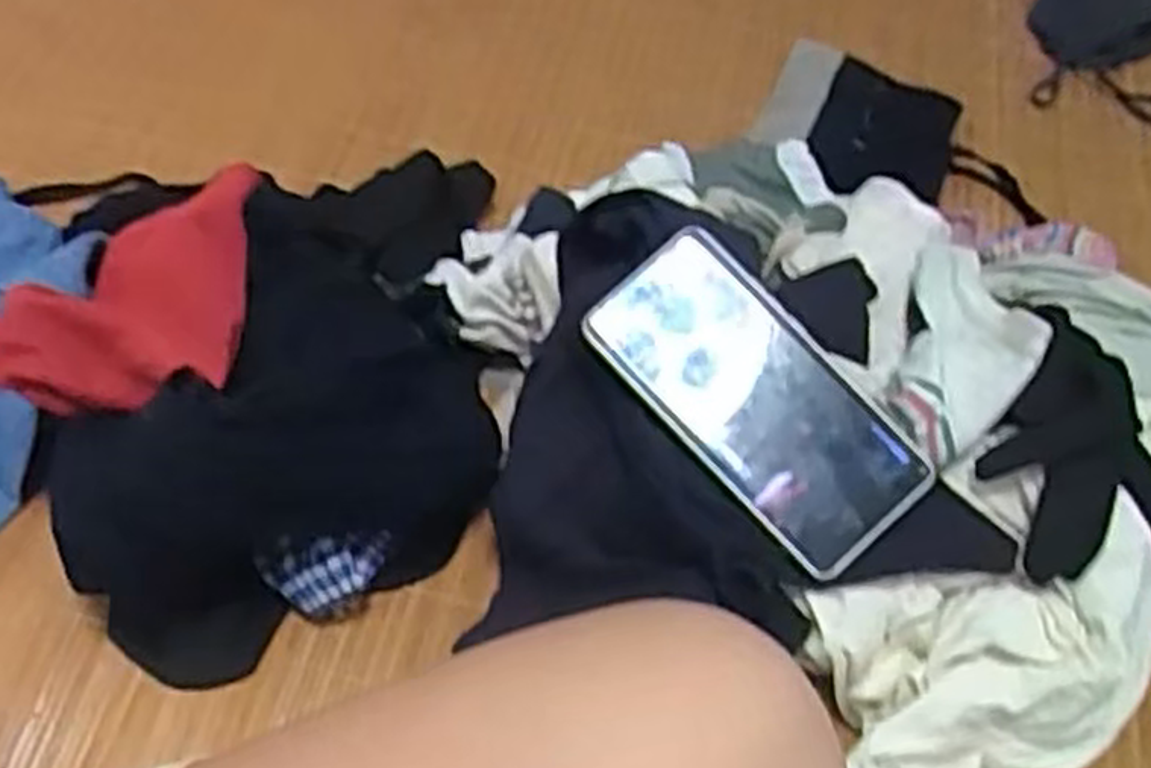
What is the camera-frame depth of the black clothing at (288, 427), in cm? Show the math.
Opposite edges: (491, 188), (110, 640)
Real span parallel to the image plane ≈ 29.5 cm
Span in pixels = √((491 − 110)² + (640 − 188)²) = 591 px
Focal length ≈ 1150 px
Distance from the camera = focal length × real span / span in pixels = 1150 × 29.5 / 591 = 57.4 cm
